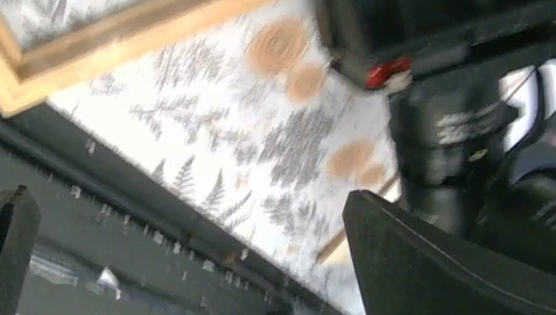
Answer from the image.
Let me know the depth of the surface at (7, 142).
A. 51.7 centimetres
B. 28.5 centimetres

B. 28.5 centimetres

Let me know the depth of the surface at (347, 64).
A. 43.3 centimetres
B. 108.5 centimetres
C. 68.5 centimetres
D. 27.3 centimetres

D. 27.3 centimetres

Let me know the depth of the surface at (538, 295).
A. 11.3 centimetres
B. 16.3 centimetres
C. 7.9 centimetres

C. 7.9 centimetres

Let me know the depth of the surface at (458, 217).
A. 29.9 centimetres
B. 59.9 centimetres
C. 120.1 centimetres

A. 29.9 centimetres

